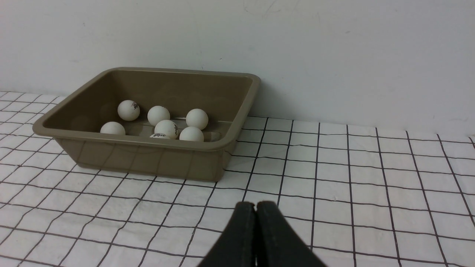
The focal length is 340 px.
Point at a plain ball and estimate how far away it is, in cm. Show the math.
Location: (127, 109)
Edge pixels: (128, 99), (128, 121)
Size in the image = 121 - 99 = 22 px
Actual size: about 4.0 cm
Distance from the camera = focal length * actual size / size in the image = 340 * 4.0 / 22 = 61.8 cm
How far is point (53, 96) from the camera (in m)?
0.765
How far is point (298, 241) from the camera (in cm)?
8.7
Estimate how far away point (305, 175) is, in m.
0.505
